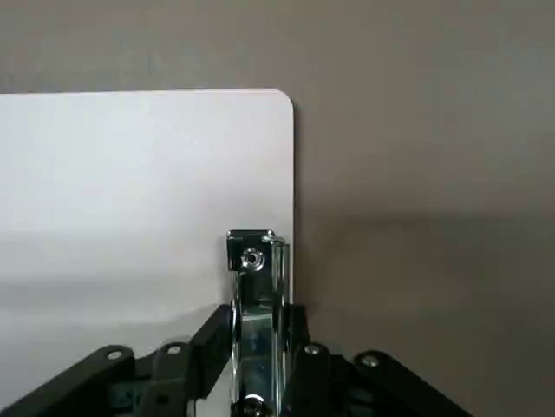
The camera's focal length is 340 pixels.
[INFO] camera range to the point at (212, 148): 6.3 inches.
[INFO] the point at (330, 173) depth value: 6.3 inches.
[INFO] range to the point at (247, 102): 6.2 inches.
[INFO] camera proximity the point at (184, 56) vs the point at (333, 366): The point at (333, 366).
